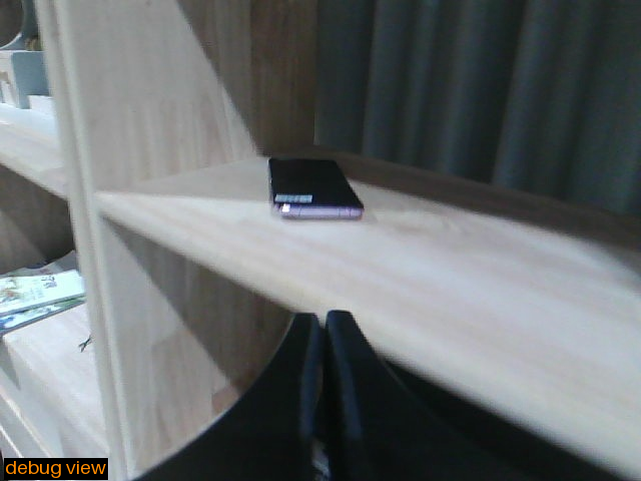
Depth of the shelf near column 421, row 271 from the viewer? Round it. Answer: 32 cm.
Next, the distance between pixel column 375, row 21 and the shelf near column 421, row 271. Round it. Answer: 43 cm.
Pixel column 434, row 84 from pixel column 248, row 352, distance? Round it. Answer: 42 cm.
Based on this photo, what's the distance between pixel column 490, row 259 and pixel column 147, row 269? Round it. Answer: 33 cm.
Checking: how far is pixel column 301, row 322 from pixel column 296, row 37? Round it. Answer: 52 cm.
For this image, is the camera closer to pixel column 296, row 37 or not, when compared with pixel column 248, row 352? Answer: Yep.
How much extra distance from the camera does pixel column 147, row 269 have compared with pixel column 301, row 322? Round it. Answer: 40 cm.
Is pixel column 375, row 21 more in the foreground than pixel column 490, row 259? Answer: Nope.
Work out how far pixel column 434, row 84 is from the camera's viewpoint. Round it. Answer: 62 cm.
